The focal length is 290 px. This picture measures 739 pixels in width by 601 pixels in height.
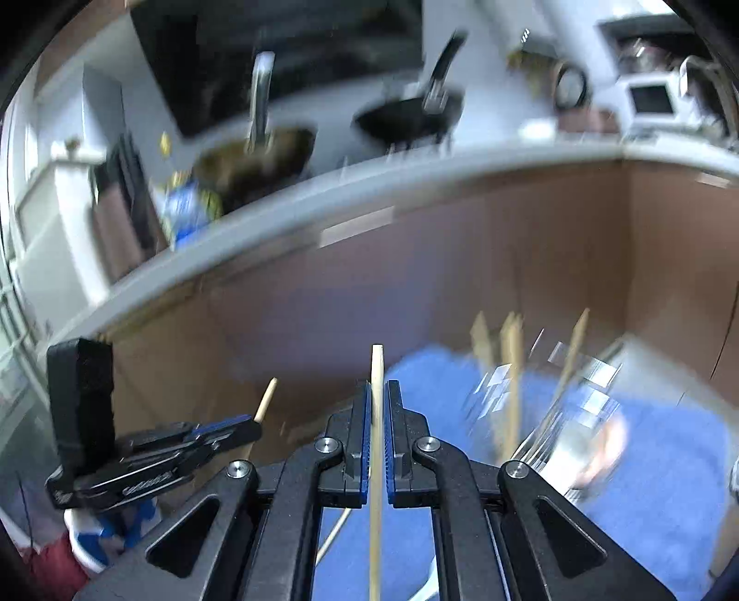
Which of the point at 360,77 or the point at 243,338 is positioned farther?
the point at 360,77

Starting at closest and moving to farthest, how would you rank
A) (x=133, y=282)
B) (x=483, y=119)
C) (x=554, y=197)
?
(x=133, y=282) → (x=554, y=197) → (x=483, y=119)

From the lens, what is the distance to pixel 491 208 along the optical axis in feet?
1.66

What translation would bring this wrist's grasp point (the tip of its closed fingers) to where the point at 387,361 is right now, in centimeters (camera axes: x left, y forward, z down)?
(-2.2, 44.6, 5.9)

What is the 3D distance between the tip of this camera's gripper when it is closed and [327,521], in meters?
0.28

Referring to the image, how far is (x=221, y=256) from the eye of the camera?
0.41 m

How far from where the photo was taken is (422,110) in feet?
1.79

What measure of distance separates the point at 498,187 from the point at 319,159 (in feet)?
2.19

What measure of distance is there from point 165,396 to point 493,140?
1.44 meters

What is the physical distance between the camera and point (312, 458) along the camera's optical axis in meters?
0.07

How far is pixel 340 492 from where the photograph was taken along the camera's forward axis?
2.57 inches

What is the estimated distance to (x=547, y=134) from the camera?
0.81 meters

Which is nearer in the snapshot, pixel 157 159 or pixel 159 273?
pixel 159 273

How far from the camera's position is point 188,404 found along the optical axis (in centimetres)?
49.2

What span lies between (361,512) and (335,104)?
44.71 inches

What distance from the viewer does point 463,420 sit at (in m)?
0.37

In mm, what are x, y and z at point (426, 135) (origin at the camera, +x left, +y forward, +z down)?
(-132, 635, -471)

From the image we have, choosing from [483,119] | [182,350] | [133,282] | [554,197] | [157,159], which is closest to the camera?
[133,282]

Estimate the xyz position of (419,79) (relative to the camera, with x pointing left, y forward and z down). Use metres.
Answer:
(-0.167, 0.822, -0.918)

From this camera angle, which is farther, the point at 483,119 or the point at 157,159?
the point at 483,119

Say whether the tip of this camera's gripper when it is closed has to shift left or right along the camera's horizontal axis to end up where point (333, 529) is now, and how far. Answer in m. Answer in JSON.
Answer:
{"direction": "left", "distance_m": 0.054}

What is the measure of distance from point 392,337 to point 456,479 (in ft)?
1.62

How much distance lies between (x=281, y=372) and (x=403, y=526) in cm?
36.4

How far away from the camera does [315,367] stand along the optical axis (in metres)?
0.54

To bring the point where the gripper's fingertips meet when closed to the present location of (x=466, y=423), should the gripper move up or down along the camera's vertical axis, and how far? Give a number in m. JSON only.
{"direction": "down", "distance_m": 0.116}

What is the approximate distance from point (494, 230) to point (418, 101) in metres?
0.36

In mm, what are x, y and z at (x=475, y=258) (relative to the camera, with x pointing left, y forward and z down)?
(-199, 538, -112)
